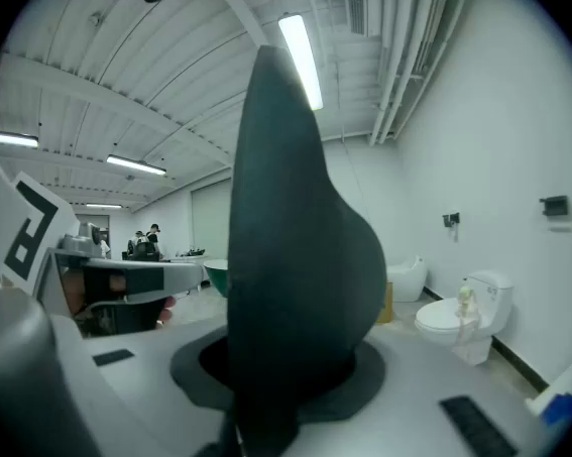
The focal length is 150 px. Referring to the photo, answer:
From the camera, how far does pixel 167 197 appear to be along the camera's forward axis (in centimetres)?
394.4

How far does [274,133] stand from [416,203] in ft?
8.929

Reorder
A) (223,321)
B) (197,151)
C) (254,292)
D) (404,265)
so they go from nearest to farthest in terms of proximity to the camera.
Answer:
1. (254,292)
2. (223,321)
3. (404,265)
4. (197,151)

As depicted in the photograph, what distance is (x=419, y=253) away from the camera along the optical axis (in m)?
1.906

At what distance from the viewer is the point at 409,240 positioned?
2.108 metres

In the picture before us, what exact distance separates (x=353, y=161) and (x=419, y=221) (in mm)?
1484

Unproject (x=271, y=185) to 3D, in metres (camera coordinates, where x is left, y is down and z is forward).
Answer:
(0.006, -0.018, 0.061)

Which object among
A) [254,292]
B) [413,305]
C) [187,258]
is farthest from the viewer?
[187,258]

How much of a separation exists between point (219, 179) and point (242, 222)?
3.895 meters

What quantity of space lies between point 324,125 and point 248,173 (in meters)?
2.993

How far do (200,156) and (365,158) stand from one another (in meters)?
3.296

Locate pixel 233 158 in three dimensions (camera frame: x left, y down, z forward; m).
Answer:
(1.173, -1.576, 3.148)

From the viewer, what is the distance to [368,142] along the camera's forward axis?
7.863ft

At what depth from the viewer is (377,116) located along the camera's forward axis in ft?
5.504

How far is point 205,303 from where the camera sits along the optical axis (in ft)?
7.618

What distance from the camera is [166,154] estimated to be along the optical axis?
7.901 ft

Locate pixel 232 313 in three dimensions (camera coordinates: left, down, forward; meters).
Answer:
(0.023, 0.036, 0.058)

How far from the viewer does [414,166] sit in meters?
1.777

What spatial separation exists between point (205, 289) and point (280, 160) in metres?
3.775

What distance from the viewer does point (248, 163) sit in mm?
61

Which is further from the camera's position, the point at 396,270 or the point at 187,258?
the point at 187,258

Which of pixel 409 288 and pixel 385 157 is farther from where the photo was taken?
pixel 385 157

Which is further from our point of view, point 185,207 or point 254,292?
point 185,207
